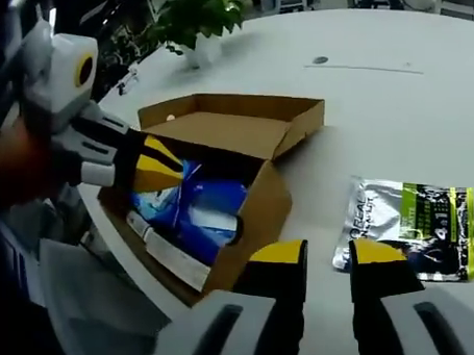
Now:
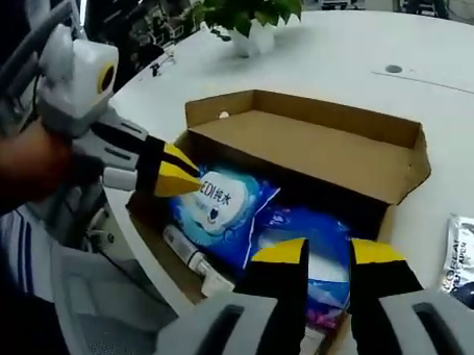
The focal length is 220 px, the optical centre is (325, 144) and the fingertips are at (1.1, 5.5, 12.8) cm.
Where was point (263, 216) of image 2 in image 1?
[188, 186]
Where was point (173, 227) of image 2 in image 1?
[134, 212]
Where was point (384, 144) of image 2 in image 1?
[286, 122]
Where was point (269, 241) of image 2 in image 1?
[198, 209]
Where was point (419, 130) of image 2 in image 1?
[316, 105]
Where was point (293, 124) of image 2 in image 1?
[224, 118]
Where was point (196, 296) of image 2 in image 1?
[151, 264]
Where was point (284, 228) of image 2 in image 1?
[203, 194]
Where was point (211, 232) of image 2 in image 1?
[157, 208]
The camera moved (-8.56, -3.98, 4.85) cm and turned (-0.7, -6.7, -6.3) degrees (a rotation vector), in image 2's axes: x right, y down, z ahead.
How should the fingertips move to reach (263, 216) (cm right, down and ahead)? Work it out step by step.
Same point in image 1: (188, 186)
Lens distortion: significant, but it mostly cancels in the depth
With the camera's turn undone = (188, 186) rotated by (0.7, 6.7, 6.3) degrees = (218, 168)
Parallax in y = 168 − 216 = -48 px
Pixels from centre = 168 − 144 = 24 px
Depth = (focal length × move down − pixels from centre × move ahead) ÷ parallax = (220 × (-3.98) − 24 × 4.85) ÷ (-48) = (-875.6 − 116.4) ÷ (-48) = -992 ÷ (-48) = 20.7 cm
Right of the camera ≈ -6.2 cm
Down from the camera ≈ 7.3 cm
From the fingertips = (right, down, depth) − fingertips = (-6.2, 7.3, 20.7) − (1.1, 5.5, 12.8) = (-7.3, 1.8, 7.9) cm
Between the fingers? no
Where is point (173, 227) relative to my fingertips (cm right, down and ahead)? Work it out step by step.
Same point in image 1: (134, 212)
Lens distortion: too large to triangulate
Depth by eye ≈ 23.4 cm
Right of the camera ≈ -21.0 cm
Down from the camera ≈ 11.5 cm
From the fingertips = (right, down, depth) − fingertips = (-21.0, 11.5, 23.4) − (1.1, 5.5, 12.8) = (-22.1, 6.0, 10.6) cm
Between the fingers? no
